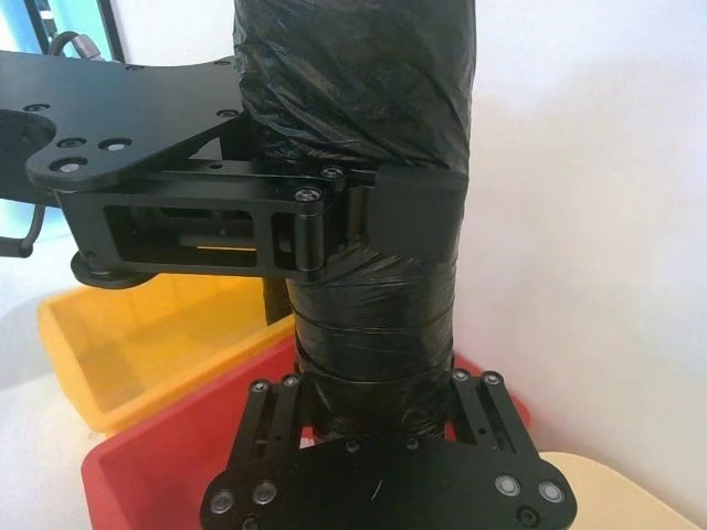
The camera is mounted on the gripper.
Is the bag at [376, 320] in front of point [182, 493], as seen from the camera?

yes

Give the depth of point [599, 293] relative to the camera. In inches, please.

9.5 inches

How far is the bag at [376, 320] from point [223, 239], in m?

0.048 meters

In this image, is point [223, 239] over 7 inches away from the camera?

no

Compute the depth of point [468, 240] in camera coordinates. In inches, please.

11.8 inches

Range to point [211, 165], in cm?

8.8 centimeters

